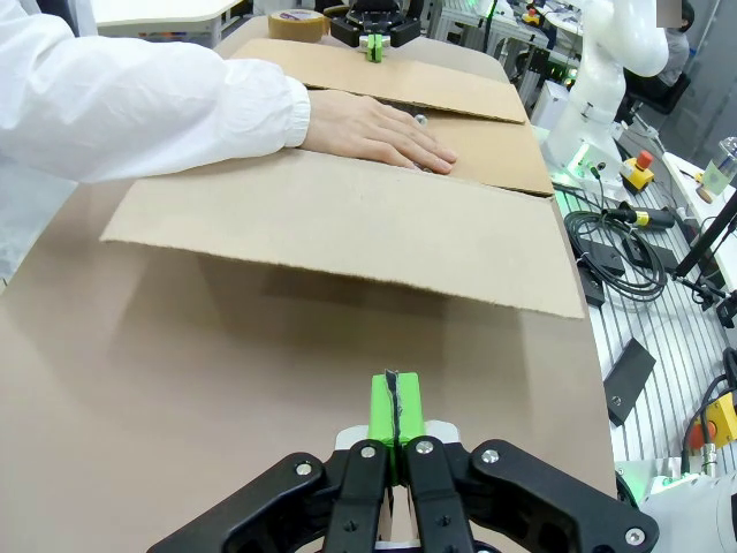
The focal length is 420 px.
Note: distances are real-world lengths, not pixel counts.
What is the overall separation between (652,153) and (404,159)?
12.443 feet

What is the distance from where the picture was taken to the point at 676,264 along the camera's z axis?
70.9cm

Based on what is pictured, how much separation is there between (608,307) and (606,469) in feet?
1.30

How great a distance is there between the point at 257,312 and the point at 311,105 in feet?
0.59

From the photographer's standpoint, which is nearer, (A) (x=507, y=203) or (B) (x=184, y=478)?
(B) (x=184, y=478)

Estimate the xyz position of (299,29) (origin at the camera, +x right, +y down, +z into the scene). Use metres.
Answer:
(-0.130, -0.491, 0.702)

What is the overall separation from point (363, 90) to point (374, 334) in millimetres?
256

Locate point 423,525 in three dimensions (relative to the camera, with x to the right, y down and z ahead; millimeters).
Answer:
(12, 52, 78)

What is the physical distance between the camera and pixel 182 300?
13.35 inches

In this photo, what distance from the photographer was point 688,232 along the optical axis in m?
0.83

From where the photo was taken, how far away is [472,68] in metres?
0.78

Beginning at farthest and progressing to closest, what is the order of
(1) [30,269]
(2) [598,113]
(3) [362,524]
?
(2) [598,113] → (1) [30,269] → (3) [362,524]

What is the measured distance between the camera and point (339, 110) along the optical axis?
0.34 meters

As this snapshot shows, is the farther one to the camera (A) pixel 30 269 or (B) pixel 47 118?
(A) pixel 30 269

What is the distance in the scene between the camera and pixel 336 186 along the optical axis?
307mm

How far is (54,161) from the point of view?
24.7 cm

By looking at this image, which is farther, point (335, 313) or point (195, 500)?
point (335, 313)

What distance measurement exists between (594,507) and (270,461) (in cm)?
24.2

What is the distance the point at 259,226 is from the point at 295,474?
0.20 meters

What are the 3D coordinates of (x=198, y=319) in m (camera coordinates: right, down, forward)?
(-0.141, 0.032, 0.330)

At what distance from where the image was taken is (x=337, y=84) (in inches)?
16.30

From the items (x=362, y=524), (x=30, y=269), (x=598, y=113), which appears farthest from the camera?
(x=598, y=113)

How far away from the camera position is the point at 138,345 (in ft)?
1.00
